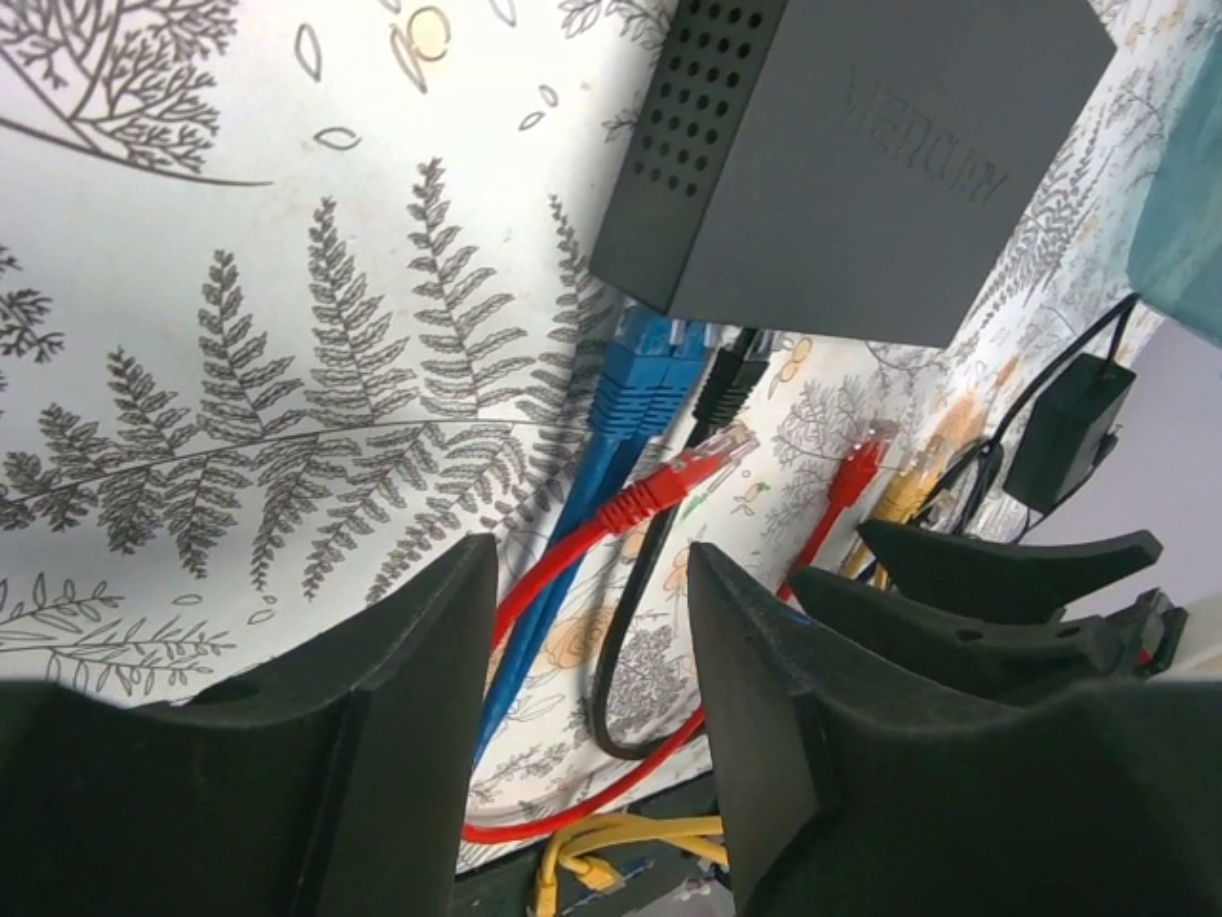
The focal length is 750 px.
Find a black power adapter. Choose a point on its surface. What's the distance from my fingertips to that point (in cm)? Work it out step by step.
Where the fingertips would meet: at (589, 556), depth ≈ 14.9 cm
Black power adapter: at (1066, 444), depth ≈ 49.4 cm
Ahead = object depth − fingertip depth = 49.4 − 14.9 = 34.5 cm
Right of the fingertips ≈ 31.4 cm
Down from the fingertips ≈ -3.2 cm
Total distance = √(ahead² + right² + down²) = √(34.5² + 31.4² + (-3.2)²) = 46.8 cm
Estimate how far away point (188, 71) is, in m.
0.096
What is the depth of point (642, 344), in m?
0.161
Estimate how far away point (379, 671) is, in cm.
8.0
